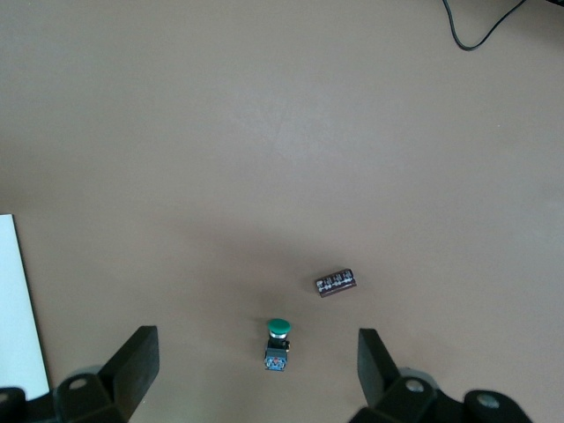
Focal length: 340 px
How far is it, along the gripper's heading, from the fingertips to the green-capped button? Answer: 379 mm.
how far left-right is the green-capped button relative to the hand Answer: 6 mm to the right.
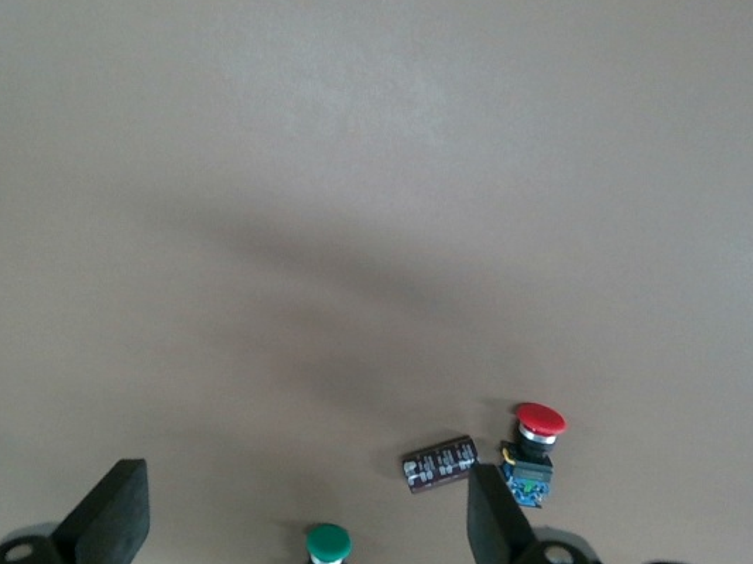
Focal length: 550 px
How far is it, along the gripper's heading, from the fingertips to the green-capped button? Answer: 277 mm.
